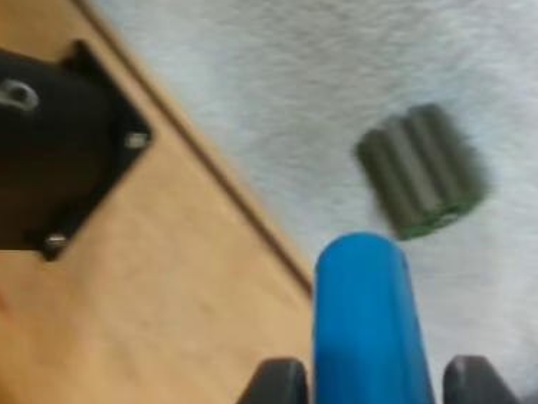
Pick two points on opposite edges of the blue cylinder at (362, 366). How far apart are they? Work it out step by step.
Physical size ~ 1.5 cm
Edge pixels: (314, 368), (426, 365)
Size in pixels = sqrt((426 - 314)**2 + (368 - 365)**2) = 112 px
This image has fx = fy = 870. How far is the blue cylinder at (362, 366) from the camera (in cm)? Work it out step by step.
Depth = focal length * physical size / size in pixels = 870 * 1.5 / 112 = 11.7 cm
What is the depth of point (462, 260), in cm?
35.4
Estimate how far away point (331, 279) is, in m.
0.14
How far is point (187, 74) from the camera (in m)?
0.43
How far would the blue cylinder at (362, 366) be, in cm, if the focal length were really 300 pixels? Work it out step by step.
Depth = focal length * physical size / size in pixels = 300 * 1.5 / 112 = 4.0 cm
